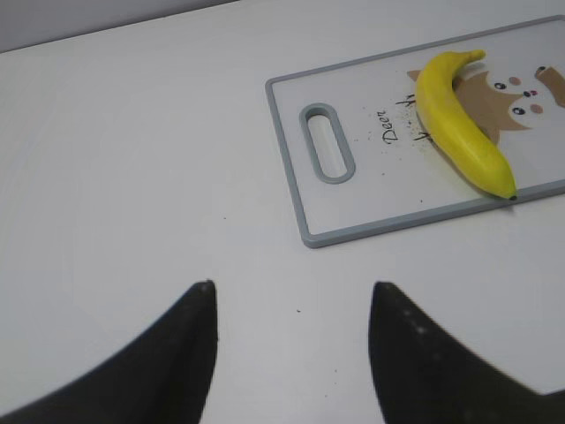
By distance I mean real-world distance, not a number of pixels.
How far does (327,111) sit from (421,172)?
0.404 ft

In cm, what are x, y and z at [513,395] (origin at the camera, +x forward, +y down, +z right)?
(6.9, 3.1, 3.6)

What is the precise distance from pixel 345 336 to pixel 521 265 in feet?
0.506

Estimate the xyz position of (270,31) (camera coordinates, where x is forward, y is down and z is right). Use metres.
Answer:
(0.572, -0.218, -0.018)

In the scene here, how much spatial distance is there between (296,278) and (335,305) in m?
0.040

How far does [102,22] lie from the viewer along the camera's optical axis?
617mm

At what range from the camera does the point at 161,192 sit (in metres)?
0.440

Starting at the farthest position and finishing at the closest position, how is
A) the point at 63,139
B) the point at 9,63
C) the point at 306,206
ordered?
1. the point at 9,63
2. the point at 63,139
3. the point at 306,206

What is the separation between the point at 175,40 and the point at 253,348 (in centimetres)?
42.8

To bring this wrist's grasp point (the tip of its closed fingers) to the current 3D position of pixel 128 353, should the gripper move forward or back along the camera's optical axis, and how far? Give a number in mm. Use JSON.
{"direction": "back", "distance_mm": 38}

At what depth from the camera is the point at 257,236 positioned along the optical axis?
0.397 m

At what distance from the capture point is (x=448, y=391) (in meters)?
0.070

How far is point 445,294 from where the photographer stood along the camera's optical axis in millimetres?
346

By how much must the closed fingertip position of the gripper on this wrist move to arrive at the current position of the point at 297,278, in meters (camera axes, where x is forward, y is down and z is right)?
(0.249, 0.036, 0.009)

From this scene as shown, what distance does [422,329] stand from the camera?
9.0 centimetres

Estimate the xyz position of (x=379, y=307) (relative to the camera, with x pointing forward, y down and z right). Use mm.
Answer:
(107, 27, 23)

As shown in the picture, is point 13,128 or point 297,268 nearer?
point 297,268

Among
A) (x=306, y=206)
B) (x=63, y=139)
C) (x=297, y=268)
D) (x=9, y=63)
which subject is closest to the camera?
(x=297, y=268)

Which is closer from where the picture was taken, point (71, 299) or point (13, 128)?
point (71, 299)

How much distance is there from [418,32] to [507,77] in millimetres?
124

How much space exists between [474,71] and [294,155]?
221 millimetres

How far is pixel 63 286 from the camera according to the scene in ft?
1.283

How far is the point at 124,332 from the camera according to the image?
1.181ft

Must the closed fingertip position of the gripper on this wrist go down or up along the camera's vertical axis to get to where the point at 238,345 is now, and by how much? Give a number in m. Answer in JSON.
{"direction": "down", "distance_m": 0.084}

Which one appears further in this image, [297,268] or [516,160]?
[516,160]

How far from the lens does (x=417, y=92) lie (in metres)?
0.443

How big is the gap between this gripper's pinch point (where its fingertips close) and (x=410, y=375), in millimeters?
41
